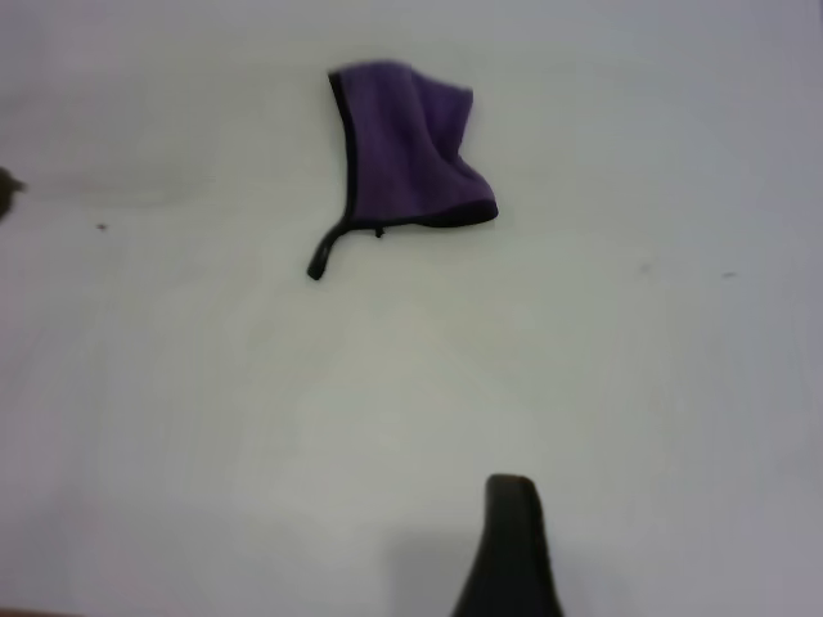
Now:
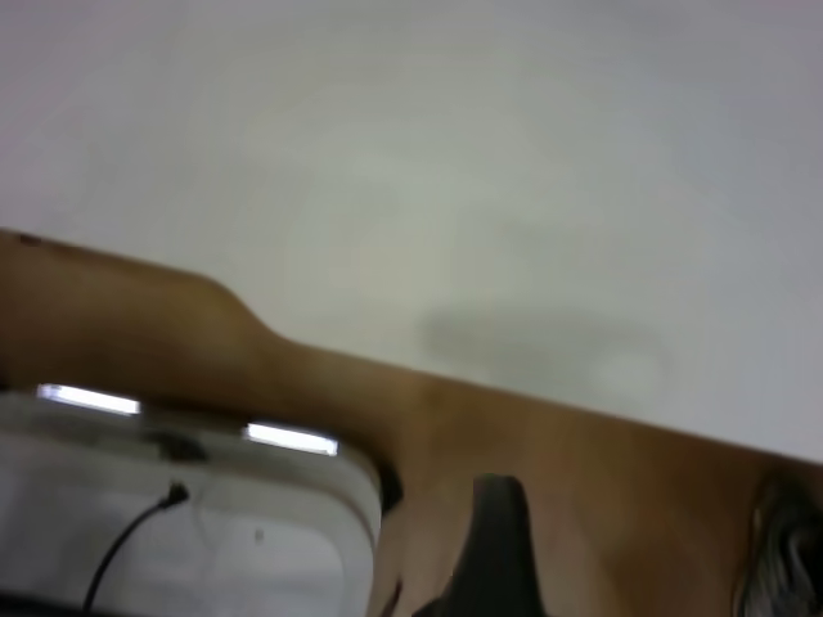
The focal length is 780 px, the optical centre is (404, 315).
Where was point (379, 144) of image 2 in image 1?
[285, 469]
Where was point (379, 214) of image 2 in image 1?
[290, 534]
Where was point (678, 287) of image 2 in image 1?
[568, 571]
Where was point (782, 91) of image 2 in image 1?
[622, 388]
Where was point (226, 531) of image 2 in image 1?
out of view
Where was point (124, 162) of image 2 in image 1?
[48, 515]
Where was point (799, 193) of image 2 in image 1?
[654, 473]
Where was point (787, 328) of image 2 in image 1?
[671, 598]
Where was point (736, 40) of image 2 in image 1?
[576, 351]
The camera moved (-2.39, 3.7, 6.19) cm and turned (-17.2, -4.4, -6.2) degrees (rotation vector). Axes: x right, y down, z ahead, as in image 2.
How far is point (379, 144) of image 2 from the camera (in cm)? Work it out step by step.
Match in image 1: (285, 469)
Lens distortion: small
Corrected for the turn = (285, 469) rotated by (17.2, 4.4, 6.2) degrees = (344, 222)
Disparity in y = 222 − 144 = 78 px
Pixels from centre = 222 − 315 = -93 px
Depth = (focal length × move down − pixels from centre × move ahead) ÷ disparity = (780 × 3.7 − (-93) × 6.19) ÷ 78 = (2886 − (-575.67)) ÷ 78 = 3461.67 ÷ 78 = 44.4 cm
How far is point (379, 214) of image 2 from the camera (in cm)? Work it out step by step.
Match in image 1: (290, 534)
Lens distortion: small
Corrected for the turn = (290, 534) rotated by (17.2, 4.4, 6.2) degrees = (344, 284)
Disparity in y = 284 − 214 = 70 px
Pixels from centre = 284 − 315 = -31 px
Depth = (focal length × move down − pixels from centre × move ahead) ÷ disparity = (780 × 3.7 − (-31) × 6.19) ÷ 70 = (2886 − (-191.89)) ÷ 70 = 3077.89 ÷ 70 = 44.0 cm
